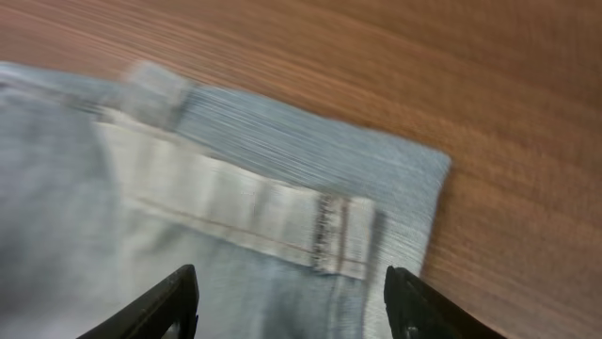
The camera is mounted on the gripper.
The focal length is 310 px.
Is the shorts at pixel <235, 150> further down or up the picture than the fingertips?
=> Up.
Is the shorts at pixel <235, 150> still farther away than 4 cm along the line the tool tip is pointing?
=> Yes.
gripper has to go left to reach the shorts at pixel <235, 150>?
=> Yes.
